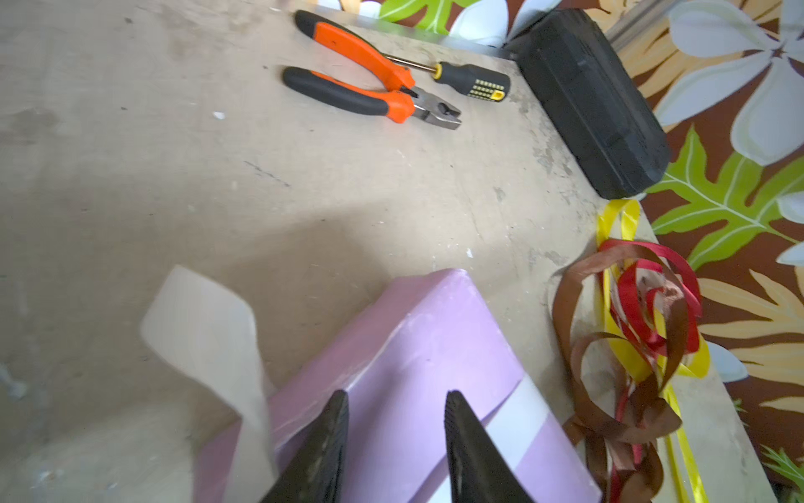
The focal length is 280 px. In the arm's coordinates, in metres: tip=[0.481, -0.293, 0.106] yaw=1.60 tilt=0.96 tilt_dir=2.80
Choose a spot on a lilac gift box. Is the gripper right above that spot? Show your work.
Lilac gift box: at (425, 344)
Where the gripper would land: (383, 404)
Gap right in the image ≈ 0.018 m
Gap up in the image ≈ 0.021 m
Image right, in the arm's axes = (cos(yaw), sin(yaw)) = (cos(1.60), sin(1.60)) = (-0.029, 1.000)
Image up, in the arm's axes = (-sin(yaw), cos(yaw)) = (-1.000, -0.029)
Move = gap right × image right + gap up × image up = 0.018 × (-0.029, 1.000) + 0.021 × (-1.000, -0.029) = (-0.022, 0.017) m
New position = tip + move = (0.481, -0.293) + (-0.022, 0.017) = (0.459, -0.276) m
Length of the move = √((-0.022)² + 0.017²) = 0.028 m
Lined up (within 0.02 m)? 0.028 ≥ 0.02, so no
